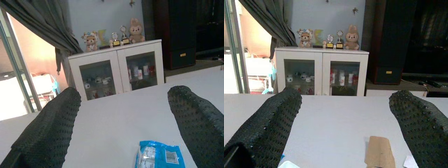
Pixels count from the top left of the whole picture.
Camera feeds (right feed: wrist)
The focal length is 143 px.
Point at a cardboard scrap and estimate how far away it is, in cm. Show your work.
Position in the image: (378, 152)
Edge pixels: (365, 151), (392, 151)
Size in pixels = 392 - 365 = 27 px
Real size ~ 6.3 cm
Distance = focal length * real size / size in pixels = 143 * 6.3 / 27 = 33.4 cm
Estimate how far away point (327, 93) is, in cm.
112.4
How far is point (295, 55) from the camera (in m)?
1.040
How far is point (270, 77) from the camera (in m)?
1.451
